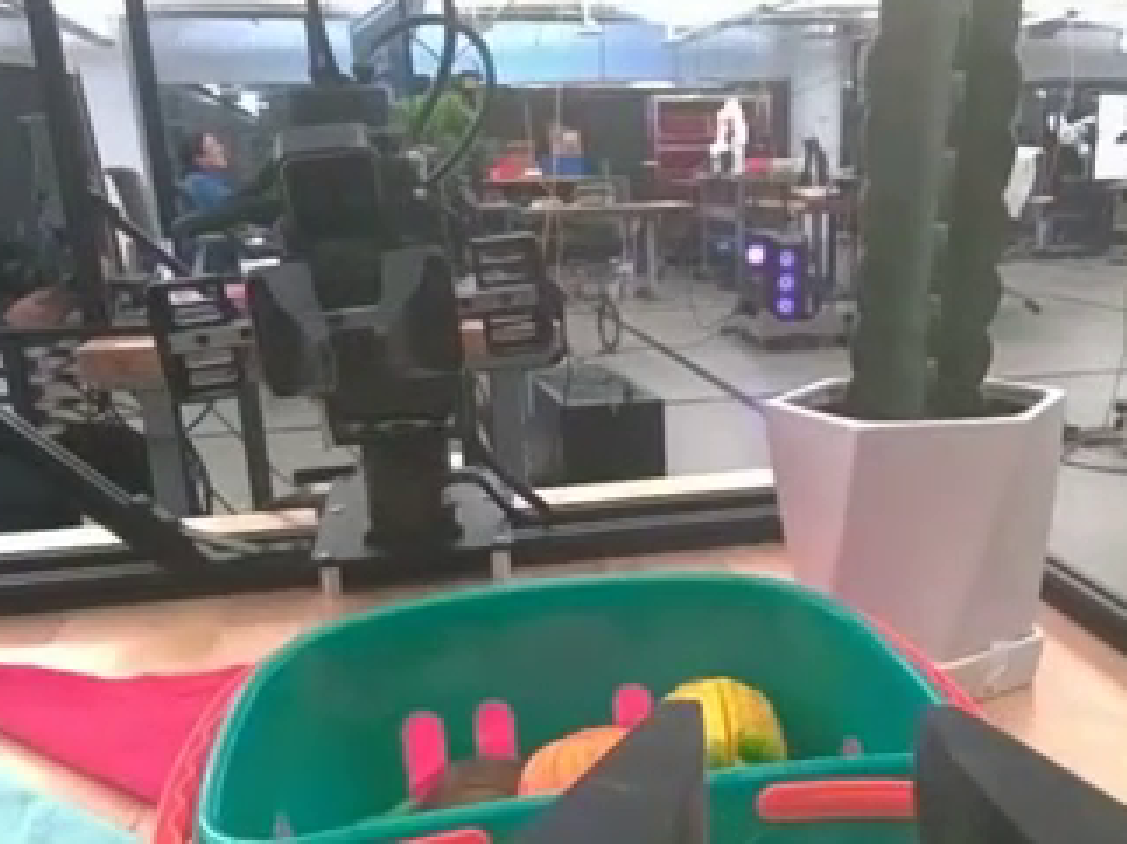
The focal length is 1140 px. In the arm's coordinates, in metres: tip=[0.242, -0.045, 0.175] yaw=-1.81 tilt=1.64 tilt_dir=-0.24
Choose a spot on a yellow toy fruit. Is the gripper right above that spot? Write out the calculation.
Yellow toy fruit: at (747, 737)
Where the gripper would land: below the picture
Error right in the picture: about 0.002 m
Error up in the picture: about 0.264 m
Picture right, in the arm's axes = (cos(yaw), sin(yaw)) = (cos(-1.81), sin(-1.81)) = (-0.237, -0.972)
Picture up, in the arm's axes = (-sin(yaw), cos(yaw)) = (0.972, -0.237)
Move = error right * picture right + error up * picture up = 0.002 * (-0.237, -0.972) + 0.264 * (0.972, -0.237) = (0.256, -0.065) m
Goal = tip + move = (0.242, -0.045) + (0.256, -0.065) = (0.498, -0.110) m
Distance to move = sqrt(0.256^2 + (-0.065)^2) = 0.264 m
Lined up (within 0.02 m)? 0.264 >= 0.02, so no
